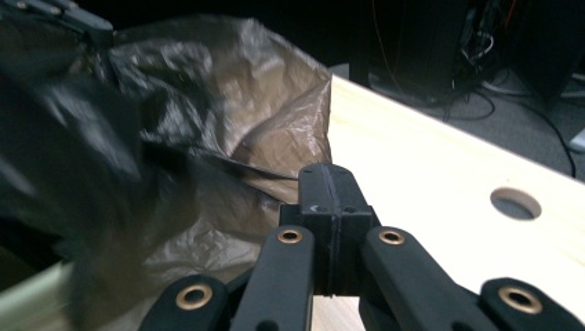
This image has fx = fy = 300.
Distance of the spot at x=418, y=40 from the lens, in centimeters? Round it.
145
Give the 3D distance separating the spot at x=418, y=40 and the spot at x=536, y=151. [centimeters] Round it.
73
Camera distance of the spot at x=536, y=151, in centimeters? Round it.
134
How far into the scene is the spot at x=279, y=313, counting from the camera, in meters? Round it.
0.05
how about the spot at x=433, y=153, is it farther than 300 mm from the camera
yep
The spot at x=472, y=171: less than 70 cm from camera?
yep
